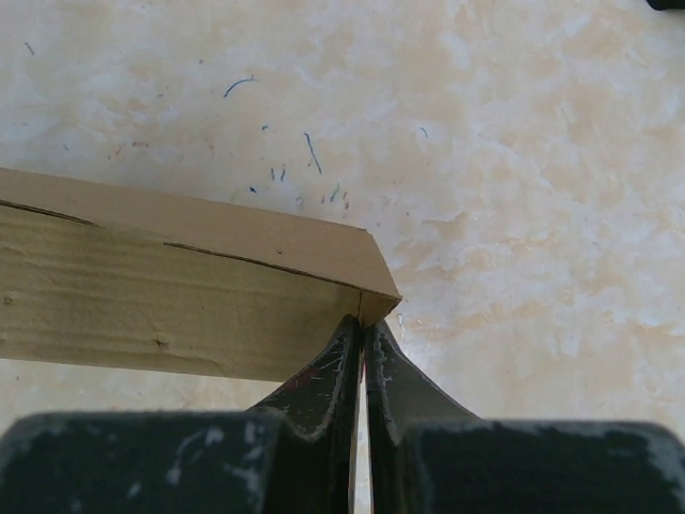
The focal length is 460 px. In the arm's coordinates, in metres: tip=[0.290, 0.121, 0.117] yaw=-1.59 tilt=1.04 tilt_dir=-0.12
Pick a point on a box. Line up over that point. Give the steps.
Box: at (90, 273)
Going straight down, the gripper lands at: (335, 328)
Gap right in the picture ~ -0.081 m
Gap up in the picture ~ 0.013 m
Picture right, in the arm's axes = (cos(yaw), sin(yaw)) = (cos(-1.59), sin(-1.59)) = (-0.019, -1.000)
Picture up, in the arm's axes = (-sin(yaw), cos(yaw)) = (1.000, -0.019)
Move = gap right * picture right + gap up * picture up = -0.081 * (-0.019, -1.000) + 0.013 * (1.000, -0.019) = (0.015, 0.081) m
New position = tip + move = (0.290, 0.121) + (0.015, 0.081) = (0.305, 0.202) m
Length of the move = sqrt(0.015**2 + 0.081**2) = 0.082 m
Lined up before the move (within 0.02 m)? 0.082 >= 0.02, so no
